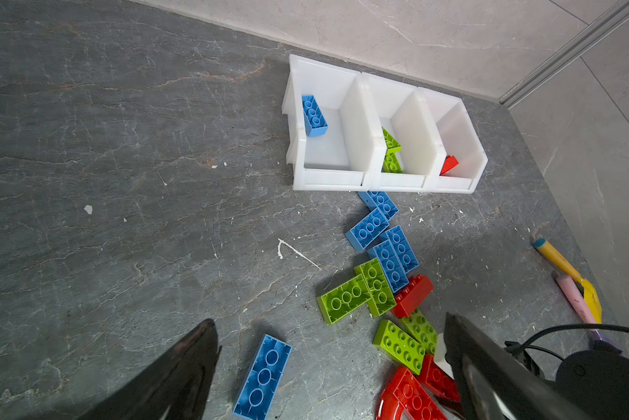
<question>Which of the gripper's sides, left or right, faces away from the green lego near (x=395, y=342) from the wrist camera's view?</question>
<answer>Left.</answer>
<question>If the image were rotated 180 degrees in its own plane, which side of the blue lego near (x=255, y=397) would the blue brick near (x=383, y=250) be on, right or left?</question>
<answer>Left.</answer>
<question>If the photo were flipped upside down, which of the blue brick near (x=383, y=250) or the blue lego near (x=255, y=397) would end up nearer the top edge?</question>
<answer>The blue lego.</answer>
<question>When passing the blue brick near (x=383, y=250) over to the blue lego near (x=255, y=397), does the object travel leftward in the photo?</question>
<answer>Yes.</answer>
<question>To make 'the blue lego near (x=255, y=397) is ___ the camera than the blue brick near (x=383, y=250)' false, which would you put in the blank, closer to or farther from?</question>
<answer>Farther from.</answer>
<question>If this photo were flipped upside down, would the blue brick near (x=383, y=250) appear above the green lego near (x=395, y=342)?</question>
<answer>No.</answer>
